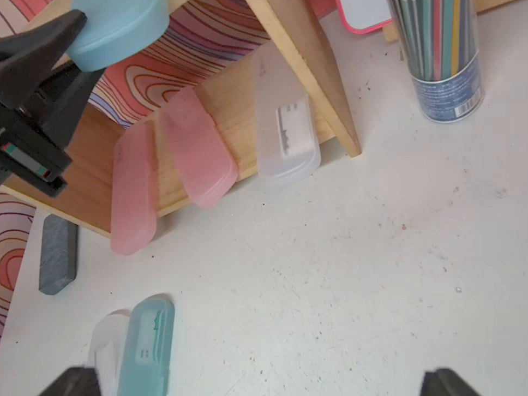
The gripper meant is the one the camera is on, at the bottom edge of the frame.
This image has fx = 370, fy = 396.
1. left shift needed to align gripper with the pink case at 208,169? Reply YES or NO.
YES
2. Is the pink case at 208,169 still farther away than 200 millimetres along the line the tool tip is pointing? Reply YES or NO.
YES
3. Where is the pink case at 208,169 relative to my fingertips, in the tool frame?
left: 79 millimetres / down: 115 millimetres / forward: 376 millimetres
